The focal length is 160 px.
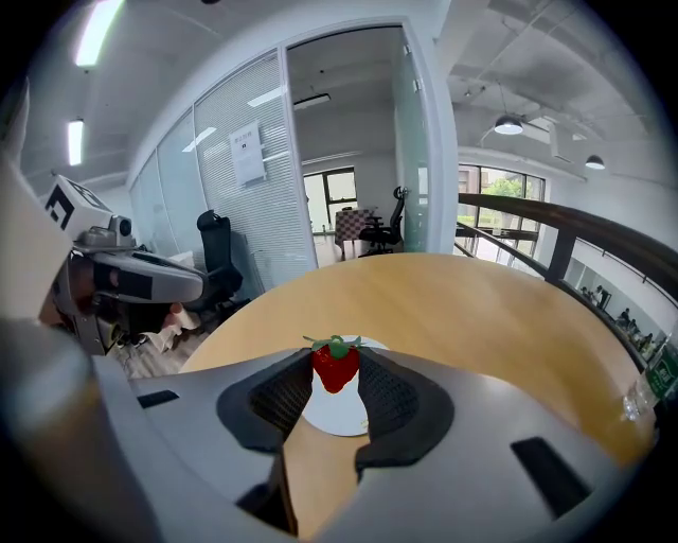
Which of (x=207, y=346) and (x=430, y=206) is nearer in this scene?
(x=207, y=346)

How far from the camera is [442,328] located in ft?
0.834

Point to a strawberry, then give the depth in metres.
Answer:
(336,368), 0.101 metres

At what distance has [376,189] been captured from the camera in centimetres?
353.4

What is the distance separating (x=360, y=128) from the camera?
9.335ft

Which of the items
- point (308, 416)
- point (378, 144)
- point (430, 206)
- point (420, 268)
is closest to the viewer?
point (308, 416)

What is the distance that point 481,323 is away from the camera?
0.780ft

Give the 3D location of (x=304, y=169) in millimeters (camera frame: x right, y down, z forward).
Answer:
(-877, -2624, 3736)

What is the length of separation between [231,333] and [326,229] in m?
4.432

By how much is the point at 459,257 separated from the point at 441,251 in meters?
0.542

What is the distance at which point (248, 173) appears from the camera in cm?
106.2

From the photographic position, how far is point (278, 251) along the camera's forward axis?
1.301 metres

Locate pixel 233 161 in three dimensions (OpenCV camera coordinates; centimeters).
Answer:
(-86.8, -89.8, 104.4)

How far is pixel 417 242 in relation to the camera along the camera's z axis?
125.7 cm

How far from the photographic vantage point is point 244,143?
961mm

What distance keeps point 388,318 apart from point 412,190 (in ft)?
4.566

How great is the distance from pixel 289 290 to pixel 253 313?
12.3 cm

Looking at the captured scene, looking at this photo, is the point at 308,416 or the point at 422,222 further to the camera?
the point at 422,222
